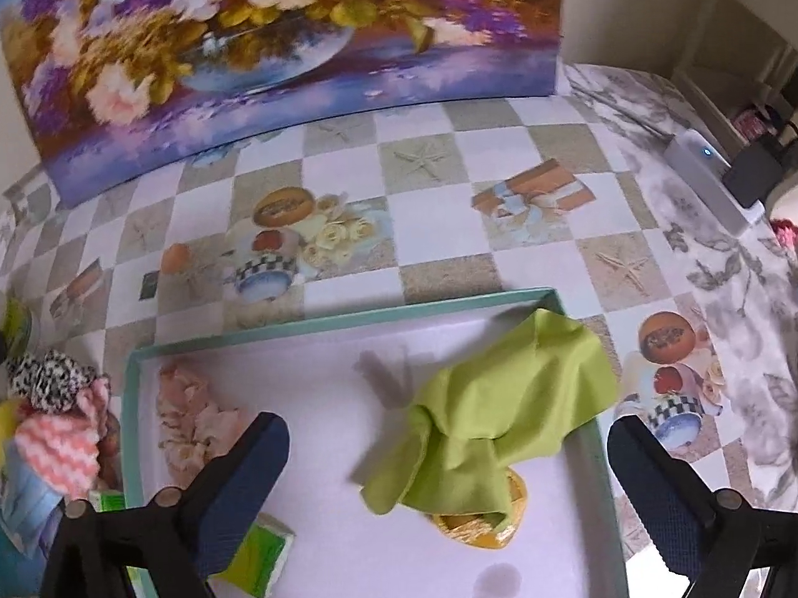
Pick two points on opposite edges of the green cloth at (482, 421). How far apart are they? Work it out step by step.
Actual span ≈ 6.8 cm
Endpoints: (432, 377), (525, 459)
Span in the image = √((525 - 432)² + (459 - 377)²) = 124 px
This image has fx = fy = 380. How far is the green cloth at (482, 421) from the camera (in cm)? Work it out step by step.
Depth = focal length · actual span / span in the image = 380 · 6.8 / 124 = 20.8 cm
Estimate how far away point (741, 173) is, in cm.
25.6
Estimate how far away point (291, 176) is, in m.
0.30
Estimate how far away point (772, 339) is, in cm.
24.9
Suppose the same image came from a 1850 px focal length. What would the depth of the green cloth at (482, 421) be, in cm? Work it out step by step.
Depth = focal length · actual span / span in the image = 1850 · 6.8 / 124 = 101.5 cm
